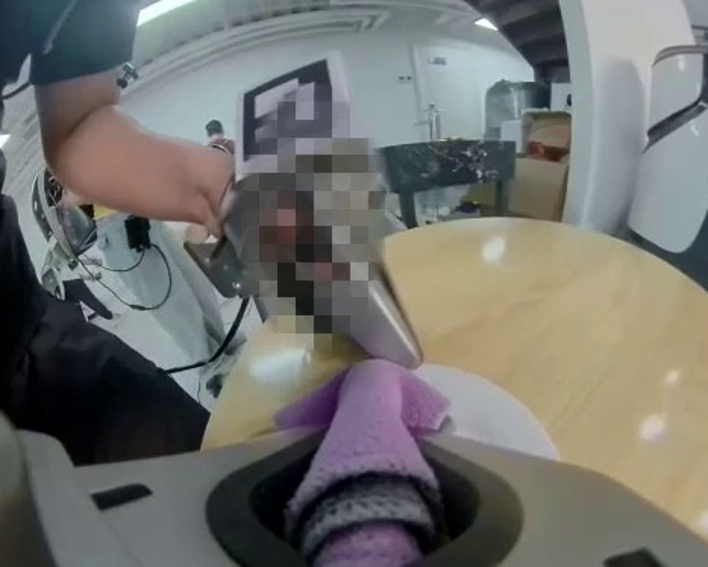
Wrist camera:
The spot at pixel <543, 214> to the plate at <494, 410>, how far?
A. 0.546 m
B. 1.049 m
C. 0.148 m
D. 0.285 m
B.
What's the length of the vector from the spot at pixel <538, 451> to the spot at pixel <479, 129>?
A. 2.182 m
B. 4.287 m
B.
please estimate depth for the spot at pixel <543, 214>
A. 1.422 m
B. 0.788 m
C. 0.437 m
B.
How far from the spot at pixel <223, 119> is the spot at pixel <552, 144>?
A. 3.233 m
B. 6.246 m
A.
